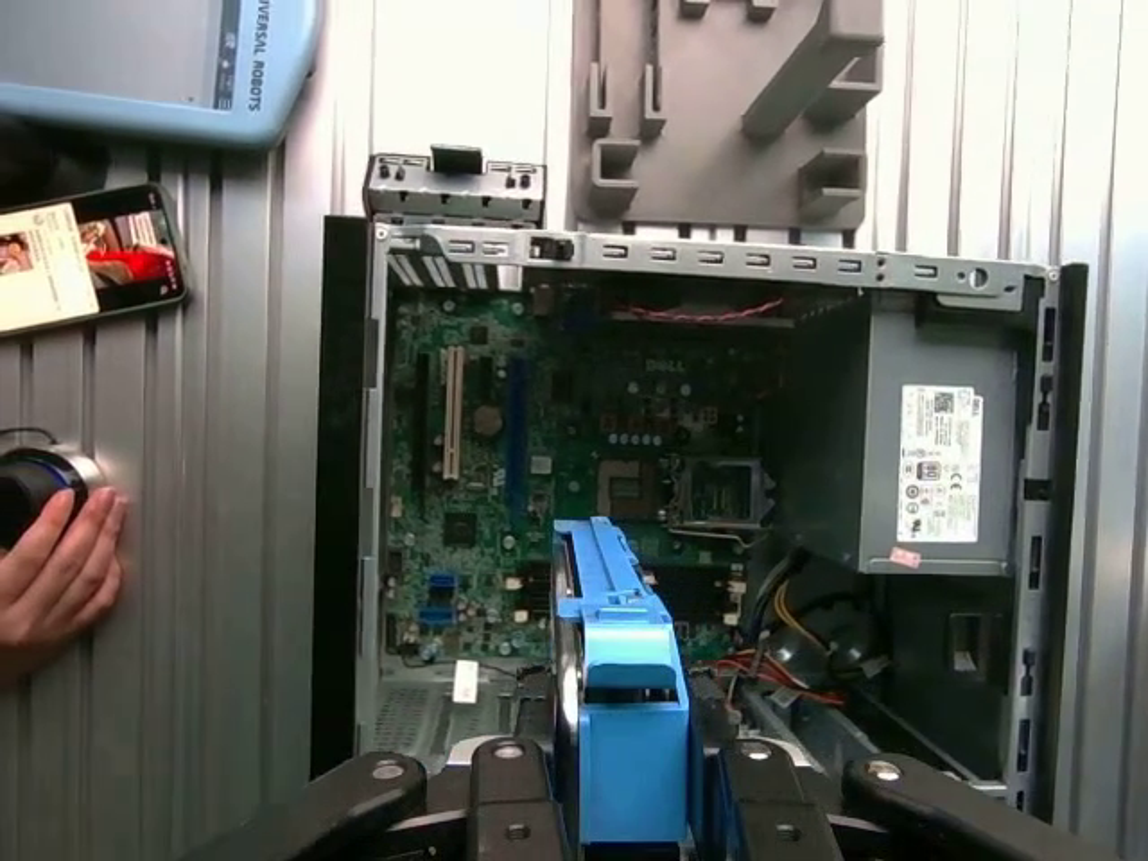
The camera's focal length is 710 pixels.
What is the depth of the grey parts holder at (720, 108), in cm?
49.5
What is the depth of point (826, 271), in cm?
32.7
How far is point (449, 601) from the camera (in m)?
0.473
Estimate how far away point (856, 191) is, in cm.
45.9
